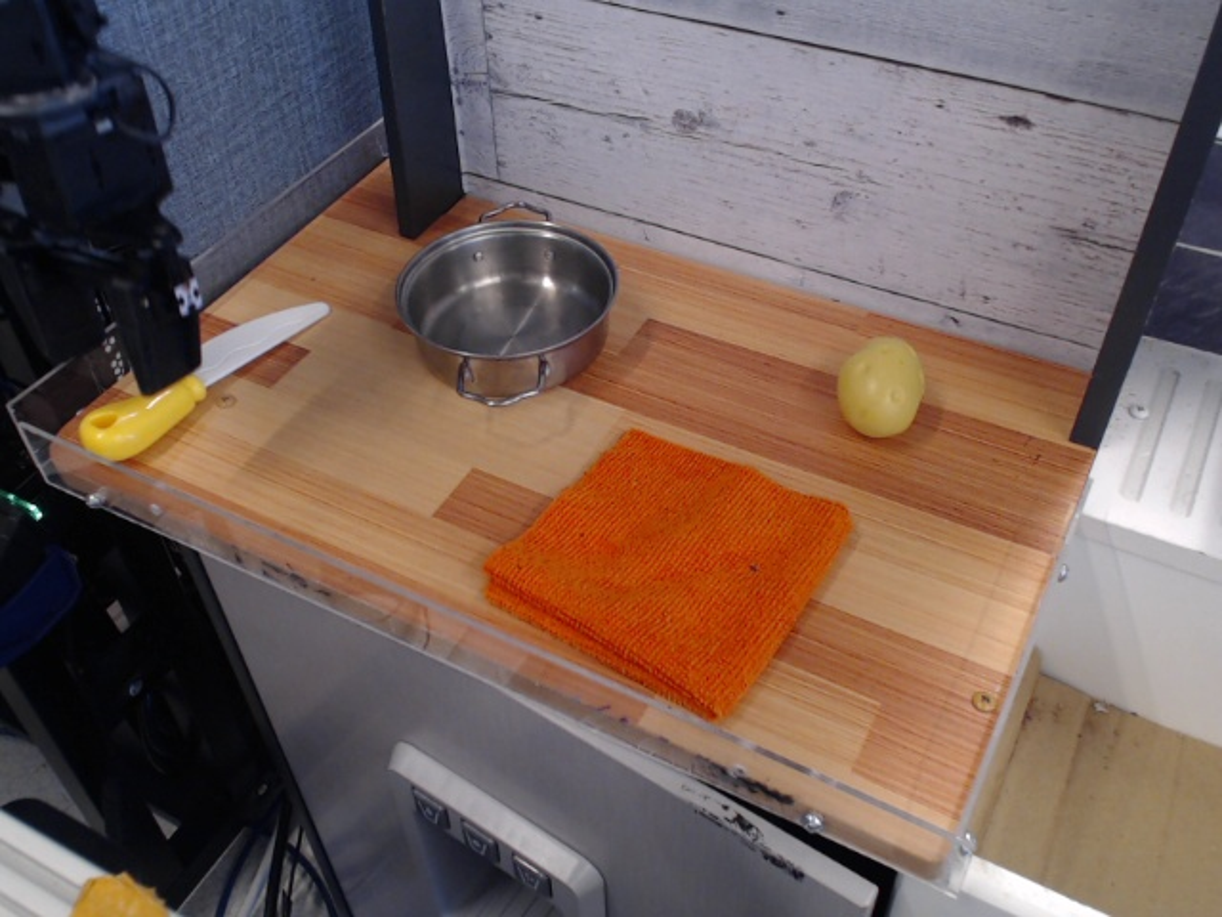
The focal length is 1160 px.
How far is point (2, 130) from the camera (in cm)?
39.7
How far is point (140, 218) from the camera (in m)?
0.411
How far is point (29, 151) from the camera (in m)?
0.395
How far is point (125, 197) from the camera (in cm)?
42.1
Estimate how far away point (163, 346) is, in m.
0.433
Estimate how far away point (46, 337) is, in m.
0.455
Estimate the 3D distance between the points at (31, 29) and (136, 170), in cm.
6.0
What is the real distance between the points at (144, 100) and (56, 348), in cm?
10.9
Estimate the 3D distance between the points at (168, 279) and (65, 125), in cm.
6.0
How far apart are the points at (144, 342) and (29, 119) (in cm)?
8.2
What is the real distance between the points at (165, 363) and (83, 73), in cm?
10.5
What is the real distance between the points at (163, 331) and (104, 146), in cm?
6.8
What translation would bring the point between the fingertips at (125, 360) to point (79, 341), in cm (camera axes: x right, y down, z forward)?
-2.3, -0.9, 1.1
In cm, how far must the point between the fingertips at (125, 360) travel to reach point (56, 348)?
2.9
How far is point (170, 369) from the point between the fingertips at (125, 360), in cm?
3.2
